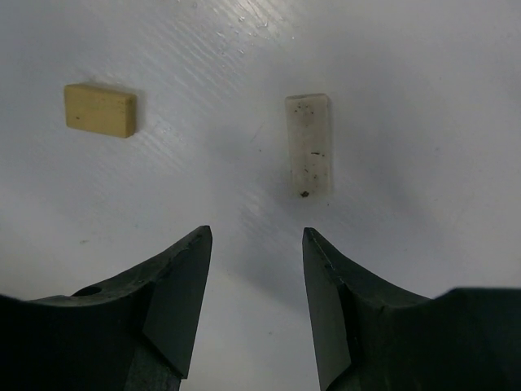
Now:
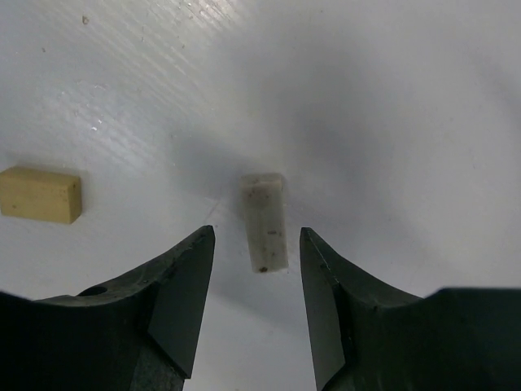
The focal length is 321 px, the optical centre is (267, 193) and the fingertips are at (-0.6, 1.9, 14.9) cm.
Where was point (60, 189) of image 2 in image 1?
[119, 100]
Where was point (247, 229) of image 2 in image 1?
[290, 148]
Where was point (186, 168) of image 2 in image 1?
[235, 85]
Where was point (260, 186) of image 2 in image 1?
[307, 100]
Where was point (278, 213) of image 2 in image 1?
[322, 132]
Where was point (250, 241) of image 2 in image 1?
[292, 162]
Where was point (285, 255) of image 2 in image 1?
[328, 178]
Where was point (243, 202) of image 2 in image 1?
[288, 118]
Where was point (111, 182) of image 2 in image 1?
[164, 99]
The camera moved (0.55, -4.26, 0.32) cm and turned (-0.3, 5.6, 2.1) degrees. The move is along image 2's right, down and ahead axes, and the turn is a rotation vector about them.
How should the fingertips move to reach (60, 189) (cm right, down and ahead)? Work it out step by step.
In image 1: (119, 100)
Lens distortion: small
With the camera's turn undone = (119, 100) rotated by (0.3, -5.6, -2.1) degrees = (75, 100)
Shift in y = 100 − 189 = -89 px
Pixels from centre = 100 − 193 = -93 px
Depth = (focal length × move down − pixels from centre × move ahead) / shift = (321 × (-4.26) − (-93) × 0.32) / (-89) = (-1367.46 − (-29.76)) / (-89) = -1337.7 / (-89) = 15.0 cm
Right of the camera ≈ -9.8 cm
Down from the camera ≈ -0.2 cm
From the fingertips = (right, down, depth) − fingertips = (-9.8, -0.2, 15.0) − (-0.6, 1.9, 14.9) = (-9.2, -2.1, 0.1) cm
Between the fingers? no
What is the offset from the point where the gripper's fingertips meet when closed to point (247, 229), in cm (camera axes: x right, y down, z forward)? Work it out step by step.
In image 1: (290, 148)
Lens distortion: small
With the camera's turn undone = (290, 148) rotated by (0.3, -5.6, -2.1) degrees = (257, 146)
Shift in y = 146 − 229 = -83 px
Pixels from centre = 146 − 193 = -47 px
Depth = (focal length × move down − pixels from centre × move ahead) / shift = (321 × (-4.26) − (-47) × 0.32) / (-83) = (-1367.46 − (-15.04)) / (-83) = -1352.42 / (-83) = 16.3 cm
Right of the camera = (x − centre x) × depth / focal length = (247 − 267) × 16.3 / 321 = -1.0 cm
Down from the camera = (y − centre y) × depth / focal length = (229 − 193) × 16.3 / 321 = 1.8 cm
From the fingertips = (right, down, depth) − fingertips = (-1.0, 1.8, 16.3) − (-0.6, 1.9, 14.9) = (-0.4, -0.1, 1.4) cm
Between the fingers? maybe
